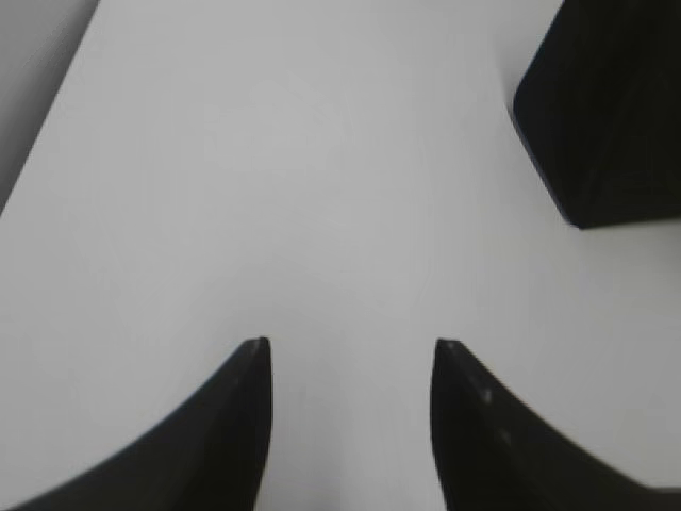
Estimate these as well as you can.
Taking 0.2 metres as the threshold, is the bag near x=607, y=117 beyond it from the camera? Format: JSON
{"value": true}
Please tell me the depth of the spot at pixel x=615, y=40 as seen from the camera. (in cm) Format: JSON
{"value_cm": 35.8}
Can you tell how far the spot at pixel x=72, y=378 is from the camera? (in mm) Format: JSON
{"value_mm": 351}
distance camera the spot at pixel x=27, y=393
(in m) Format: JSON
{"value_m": 0.344}
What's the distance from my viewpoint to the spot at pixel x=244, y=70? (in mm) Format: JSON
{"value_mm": 538}
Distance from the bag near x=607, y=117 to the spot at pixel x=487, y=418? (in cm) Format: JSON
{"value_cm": 34.1}
